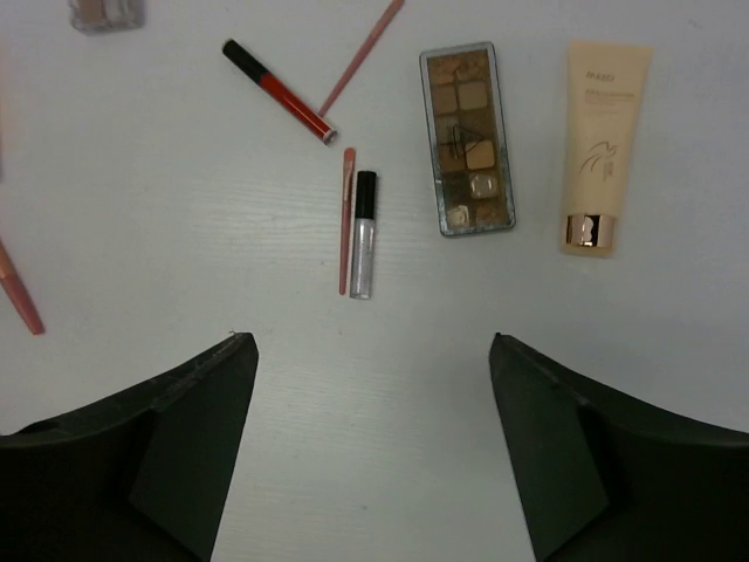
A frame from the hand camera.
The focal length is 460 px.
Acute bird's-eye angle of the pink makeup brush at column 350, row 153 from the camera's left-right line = 88 deg
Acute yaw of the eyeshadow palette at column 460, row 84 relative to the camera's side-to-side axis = 83 deg
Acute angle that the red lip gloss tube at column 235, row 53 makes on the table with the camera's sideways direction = 42 deg
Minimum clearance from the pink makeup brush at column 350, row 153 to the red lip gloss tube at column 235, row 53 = 1.1 centimeters
